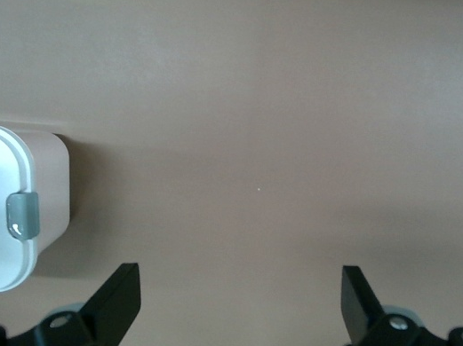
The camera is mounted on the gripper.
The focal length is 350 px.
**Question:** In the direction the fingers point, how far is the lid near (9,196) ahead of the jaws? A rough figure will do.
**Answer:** 29 cm.

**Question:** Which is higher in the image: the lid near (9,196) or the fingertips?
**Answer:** The lid near (9,196).

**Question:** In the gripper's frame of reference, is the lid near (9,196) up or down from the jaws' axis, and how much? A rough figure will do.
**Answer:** Down: 4 cm.

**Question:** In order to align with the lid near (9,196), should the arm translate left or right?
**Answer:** Left.

